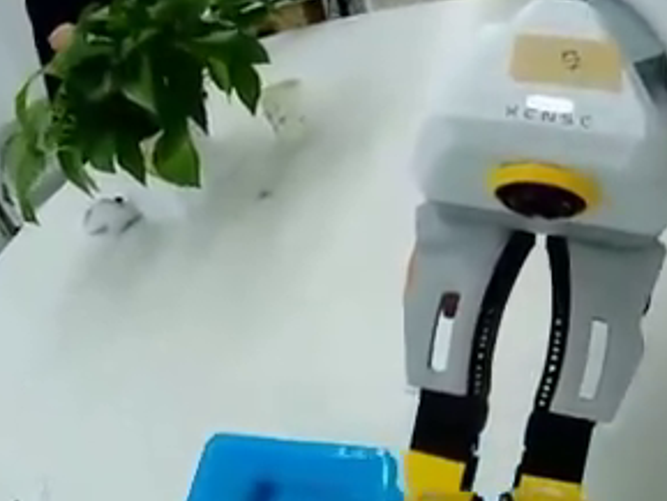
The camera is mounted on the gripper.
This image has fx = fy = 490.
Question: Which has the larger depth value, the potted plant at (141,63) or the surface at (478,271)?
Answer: the potted plant at (141,63)

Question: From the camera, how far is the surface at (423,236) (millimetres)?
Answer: 167mm

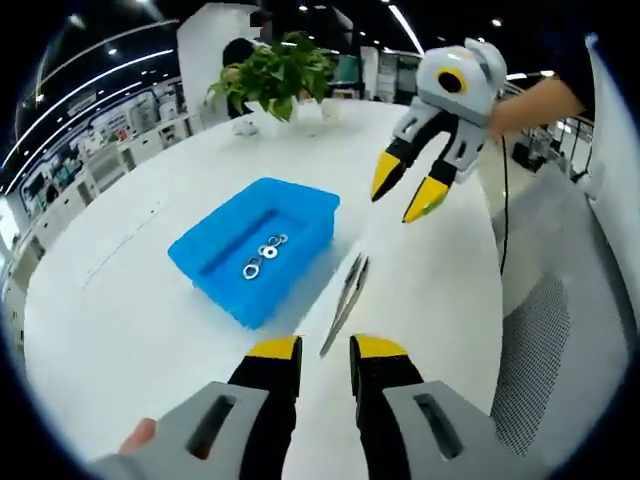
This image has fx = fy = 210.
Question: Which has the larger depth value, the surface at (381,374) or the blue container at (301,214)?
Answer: the blue container at (301,214)

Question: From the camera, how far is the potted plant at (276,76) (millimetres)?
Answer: 383mm

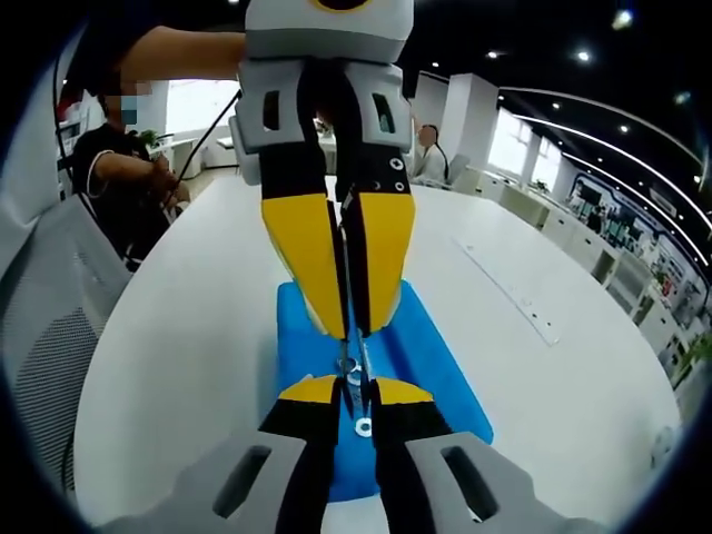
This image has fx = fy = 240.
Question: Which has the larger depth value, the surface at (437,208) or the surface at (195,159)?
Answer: the surface at (195,159)

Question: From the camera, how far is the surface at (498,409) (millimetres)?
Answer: 167mm

